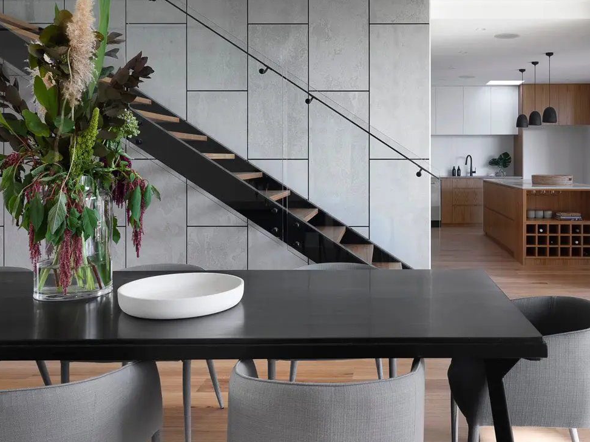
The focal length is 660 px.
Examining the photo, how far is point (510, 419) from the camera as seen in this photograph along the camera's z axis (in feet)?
6.11

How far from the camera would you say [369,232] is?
5865 millimetres

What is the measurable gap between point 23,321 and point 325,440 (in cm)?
91

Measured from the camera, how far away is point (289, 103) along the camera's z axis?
549 centimetres

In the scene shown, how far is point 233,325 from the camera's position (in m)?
1.72

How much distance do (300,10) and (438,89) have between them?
644 centimetres

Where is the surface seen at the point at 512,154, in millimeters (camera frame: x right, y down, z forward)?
(4145, -1267, 12090)

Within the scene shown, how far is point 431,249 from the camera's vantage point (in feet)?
18.8

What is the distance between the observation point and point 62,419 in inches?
60.0

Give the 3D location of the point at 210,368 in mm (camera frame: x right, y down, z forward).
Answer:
(-377, 682, 3137)

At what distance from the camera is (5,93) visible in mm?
2061

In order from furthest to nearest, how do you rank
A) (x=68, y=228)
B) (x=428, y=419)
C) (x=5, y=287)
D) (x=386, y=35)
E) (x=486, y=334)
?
1. (x=386, y=35)
2. (x=428, y=419)
3. (x=5, y=287)
4. (x=68, y=228)
5. (x=486, y=334)

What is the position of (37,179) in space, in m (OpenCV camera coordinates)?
(-0.71, -0.12, 2.00)

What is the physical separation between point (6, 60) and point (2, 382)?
2.50 m

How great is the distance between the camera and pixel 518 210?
7.57 m

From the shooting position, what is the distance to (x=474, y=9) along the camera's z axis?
6047 millimetres

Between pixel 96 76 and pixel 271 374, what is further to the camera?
pixel 271 374

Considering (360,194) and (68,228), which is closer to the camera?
(68,228)

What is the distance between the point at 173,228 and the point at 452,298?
13.8ft

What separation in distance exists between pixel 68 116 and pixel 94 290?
54 cm

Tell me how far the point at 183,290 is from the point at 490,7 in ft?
16.3

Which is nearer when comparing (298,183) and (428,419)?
(428,419)

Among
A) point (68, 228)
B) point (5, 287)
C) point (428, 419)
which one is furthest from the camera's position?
point (428, 419)
